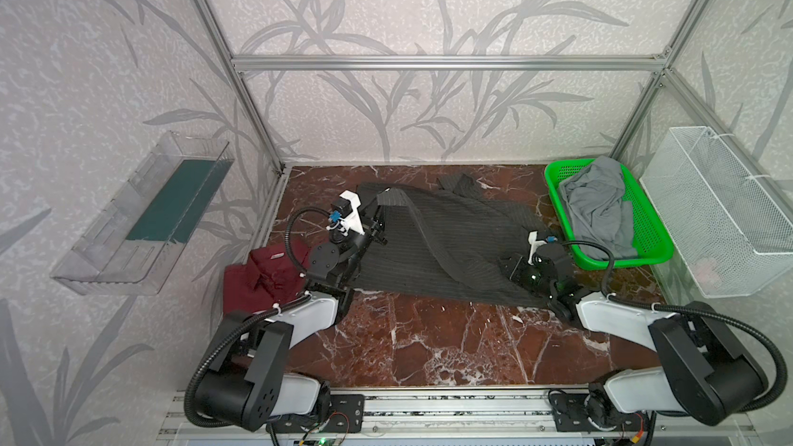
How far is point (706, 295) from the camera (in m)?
0.723
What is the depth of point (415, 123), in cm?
115.9
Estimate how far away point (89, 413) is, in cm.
59.2
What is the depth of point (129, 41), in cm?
67.0
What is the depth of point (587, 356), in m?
0.843
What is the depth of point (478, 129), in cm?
118.6
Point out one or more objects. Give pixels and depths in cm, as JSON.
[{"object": "aluminium cage frame", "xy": [238, 66], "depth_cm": 96.5}]
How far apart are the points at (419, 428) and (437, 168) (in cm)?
77.9
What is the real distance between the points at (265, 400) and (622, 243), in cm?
95.1
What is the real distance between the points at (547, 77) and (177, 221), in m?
0.988
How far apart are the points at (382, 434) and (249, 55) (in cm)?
100.2
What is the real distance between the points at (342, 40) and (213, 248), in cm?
65.7
